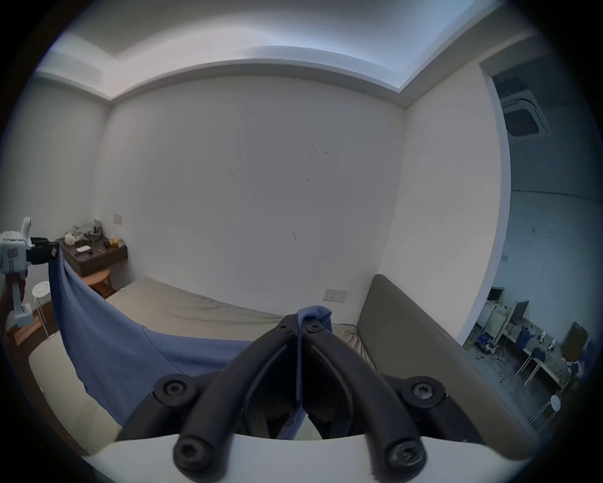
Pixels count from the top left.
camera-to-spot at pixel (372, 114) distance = 41.4 in
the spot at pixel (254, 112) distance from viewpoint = 41.1 in
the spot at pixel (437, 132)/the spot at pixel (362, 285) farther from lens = The spot at pixel (362, 285)
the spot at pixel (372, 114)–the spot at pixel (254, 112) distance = 34.6 in
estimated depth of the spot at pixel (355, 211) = 46.8 in
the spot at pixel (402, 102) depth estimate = 38.0 in
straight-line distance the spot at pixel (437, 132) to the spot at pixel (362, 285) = 46.6 in
